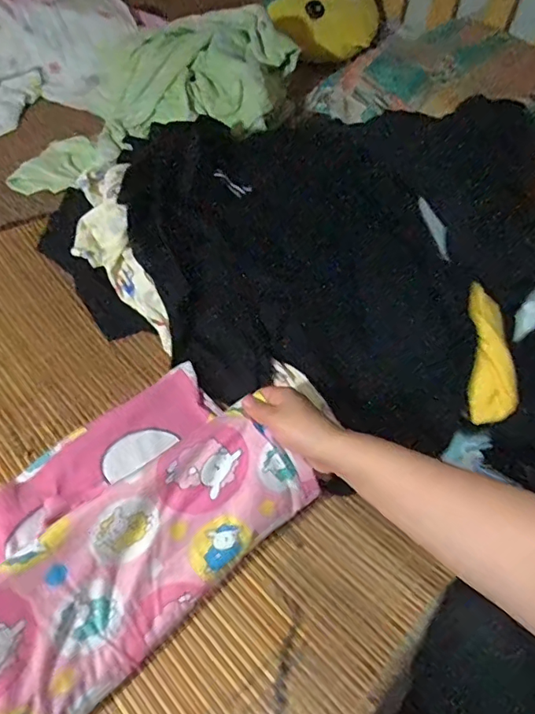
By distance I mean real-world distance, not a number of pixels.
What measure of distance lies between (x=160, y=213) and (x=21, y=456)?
0.350 meters

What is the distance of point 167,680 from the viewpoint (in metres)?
0.444

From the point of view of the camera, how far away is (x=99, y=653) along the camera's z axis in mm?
420

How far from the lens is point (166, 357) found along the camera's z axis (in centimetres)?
67.8

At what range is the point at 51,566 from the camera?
40.7cm

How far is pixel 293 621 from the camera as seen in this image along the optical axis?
1.551ft

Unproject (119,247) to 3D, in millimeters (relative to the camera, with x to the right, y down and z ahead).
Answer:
(-196, -145, 678)

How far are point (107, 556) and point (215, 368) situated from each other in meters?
0.270

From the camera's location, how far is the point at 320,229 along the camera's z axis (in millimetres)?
586

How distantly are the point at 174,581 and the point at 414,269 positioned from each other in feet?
1.239

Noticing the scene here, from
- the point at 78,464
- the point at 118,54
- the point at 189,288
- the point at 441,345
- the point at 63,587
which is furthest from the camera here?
the point at 118,54

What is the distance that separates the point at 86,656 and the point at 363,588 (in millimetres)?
257

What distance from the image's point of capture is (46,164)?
877mm

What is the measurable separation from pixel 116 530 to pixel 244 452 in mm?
135

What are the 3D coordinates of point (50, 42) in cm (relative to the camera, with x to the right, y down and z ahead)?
(-42.3, -61.3, 100.6)

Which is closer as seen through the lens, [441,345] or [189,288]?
[441,345]

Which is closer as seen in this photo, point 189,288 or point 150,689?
point 150,689

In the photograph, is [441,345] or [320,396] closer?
[441,345]

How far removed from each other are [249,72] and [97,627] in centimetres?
87.4

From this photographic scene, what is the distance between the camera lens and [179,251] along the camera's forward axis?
0.661 m

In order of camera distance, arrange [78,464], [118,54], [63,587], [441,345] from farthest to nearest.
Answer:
[118,54] > [78,464] > [441,345] > [63,587]

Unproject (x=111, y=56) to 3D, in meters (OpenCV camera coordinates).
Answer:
(-0.310, -0.596, 1.020)

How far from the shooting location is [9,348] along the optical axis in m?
0.640
